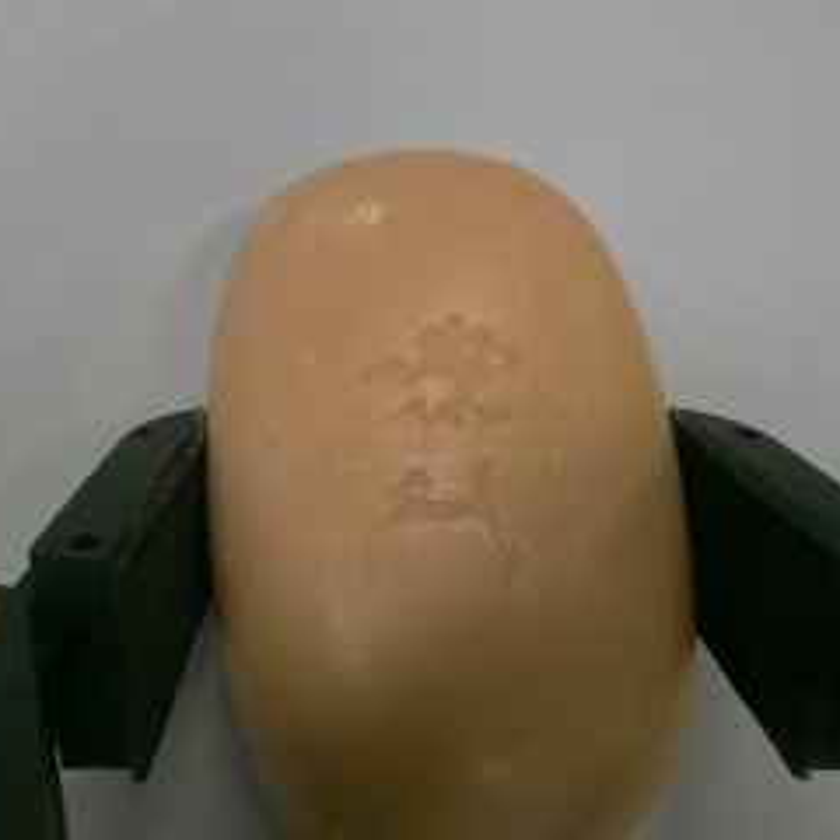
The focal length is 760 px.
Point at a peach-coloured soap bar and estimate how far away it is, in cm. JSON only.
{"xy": [453, 572], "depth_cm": 7.4}
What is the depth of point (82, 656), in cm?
6.7
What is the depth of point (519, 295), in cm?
8.3
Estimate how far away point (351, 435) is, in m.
0.079
